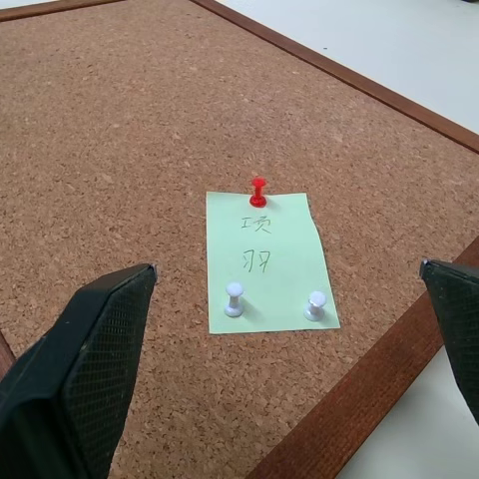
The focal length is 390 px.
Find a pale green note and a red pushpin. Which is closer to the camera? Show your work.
Pale green note: at (270, 261), depth ≈ 16.8 cm
Red pushpin: at (257, 191), depth ≈ 18.8 cm
Depths: 16.8 < 18.8
Closer: pale green note
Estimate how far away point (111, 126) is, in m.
0.22
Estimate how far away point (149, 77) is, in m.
0.27
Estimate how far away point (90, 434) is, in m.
0.06
